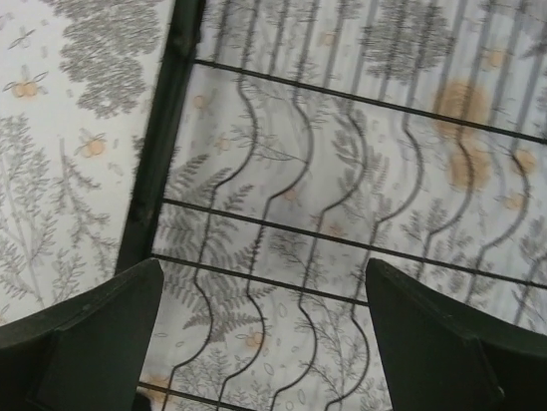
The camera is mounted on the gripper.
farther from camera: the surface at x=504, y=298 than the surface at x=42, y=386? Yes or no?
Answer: Yes.
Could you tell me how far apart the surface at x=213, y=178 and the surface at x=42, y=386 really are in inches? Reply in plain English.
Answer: A string stretched from the surface at x=213, y=178 to the surface at x=42, y=386 would measure 8.3 inches.
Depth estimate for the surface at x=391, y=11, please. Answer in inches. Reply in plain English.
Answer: The range from the camera to the surface at x=391, y=11 is 10.5 inches.
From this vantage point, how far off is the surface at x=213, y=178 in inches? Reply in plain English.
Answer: The surface at x=213, y=178 sits 10.8 inches from the camera.
